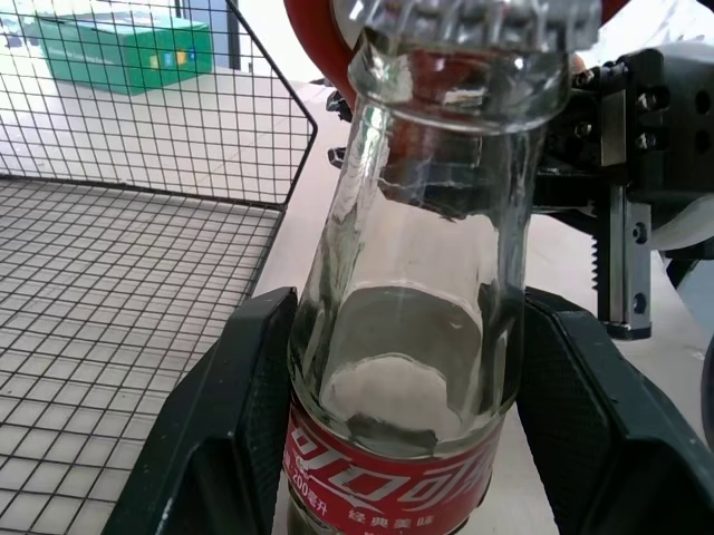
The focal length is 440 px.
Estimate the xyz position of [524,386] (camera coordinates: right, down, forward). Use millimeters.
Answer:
(33, 23, 85)

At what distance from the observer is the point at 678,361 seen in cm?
24.6

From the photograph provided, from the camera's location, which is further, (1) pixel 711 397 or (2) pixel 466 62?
(1) pixel 711 397

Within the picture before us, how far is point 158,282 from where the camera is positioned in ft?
0.867

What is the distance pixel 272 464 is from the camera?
0.237 feet

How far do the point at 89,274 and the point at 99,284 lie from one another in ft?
0.045

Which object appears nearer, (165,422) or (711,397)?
(165,422)

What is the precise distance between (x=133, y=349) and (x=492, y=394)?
19.7 centimetres

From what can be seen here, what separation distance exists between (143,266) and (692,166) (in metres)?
0.276

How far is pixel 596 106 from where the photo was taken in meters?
0.130

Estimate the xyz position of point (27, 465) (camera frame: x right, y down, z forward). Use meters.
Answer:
(-0.126, 0.077, 0.167)

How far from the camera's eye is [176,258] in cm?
28.7

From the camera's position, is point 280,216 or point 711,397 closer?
point 711,397

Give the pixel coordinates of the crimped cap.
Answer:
(469, 17)

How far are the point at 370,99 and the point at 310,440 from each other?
60mm

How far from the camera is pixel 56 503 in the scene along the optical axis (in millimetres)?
157

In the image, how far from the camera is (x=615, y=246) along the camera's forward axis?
126 mm

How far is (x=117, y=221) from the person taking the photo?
31.7 centimetres
